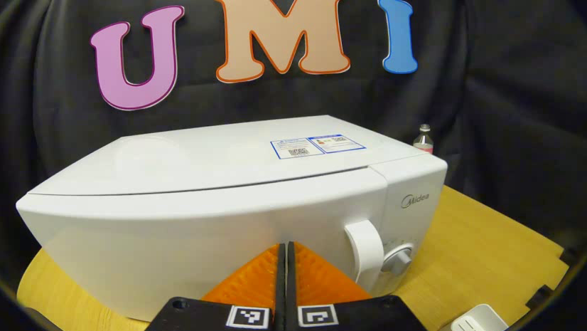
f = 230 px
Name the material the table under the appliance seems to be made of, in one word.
Wood
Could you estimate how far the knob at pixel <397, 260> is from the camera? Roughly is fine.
174 millimetres
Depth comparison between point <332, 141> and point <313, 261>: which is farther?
Point <332, 141>
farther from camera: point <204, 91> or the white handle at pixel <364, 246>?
Point <204, 91>
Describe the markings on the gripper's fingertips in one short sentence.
Each orange fingertip has a black-and-white square marker at its base.
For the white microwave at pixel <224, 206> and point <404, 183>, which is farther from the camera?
Point <404, 183>
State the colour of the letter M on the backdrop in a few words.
Tan with an orange edge
